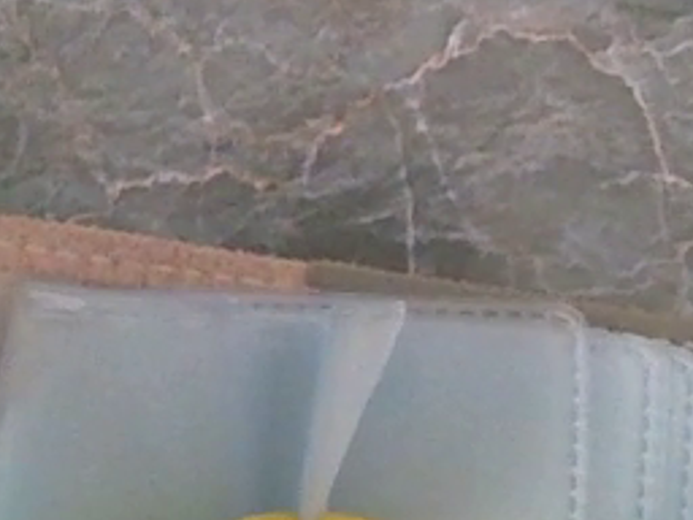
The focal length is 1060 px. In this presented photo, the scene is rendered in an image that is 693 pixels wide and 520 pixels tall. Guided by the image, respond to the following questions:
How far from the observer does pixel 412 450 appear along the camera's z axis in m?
0.098

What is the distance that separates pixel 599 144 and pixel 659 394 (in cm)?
2.5

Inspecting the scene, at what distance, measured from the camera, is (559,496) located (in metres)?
0.098

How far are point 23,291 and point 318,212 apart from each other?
0.029 metres

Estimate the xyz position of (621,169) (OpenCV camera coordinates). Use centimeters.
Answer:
(2.7, -0.9, 10.5)

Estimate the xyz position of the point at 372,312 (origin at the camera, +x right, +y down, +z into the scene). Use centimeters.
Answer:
(0.2, 0.5, 9.8)

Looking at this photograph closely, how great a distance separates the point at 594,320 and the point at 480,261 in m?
0.013

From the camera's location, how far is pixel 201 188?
0.104 meters

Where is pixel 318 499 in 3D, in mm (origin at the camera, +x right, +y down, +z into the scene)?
(-3, 22, 98)

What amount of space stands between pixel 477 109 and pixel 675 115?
0.020 metres

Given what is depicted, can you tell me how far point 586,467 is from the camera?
0.323 ft

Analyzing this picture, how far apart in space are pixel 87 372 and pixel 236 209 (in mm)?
21

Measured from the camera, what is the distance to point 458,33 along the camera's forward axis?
0.345 ft

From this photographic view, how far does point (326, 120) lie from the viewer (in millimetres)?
105

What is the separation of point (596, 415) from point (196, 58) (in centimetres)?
5.1

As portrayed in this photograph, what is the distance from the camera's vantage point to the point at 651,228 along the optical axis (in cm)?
10.6

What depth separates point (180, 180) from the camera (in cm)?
10.4

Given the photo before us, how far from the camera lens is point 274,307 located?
0.099 meters
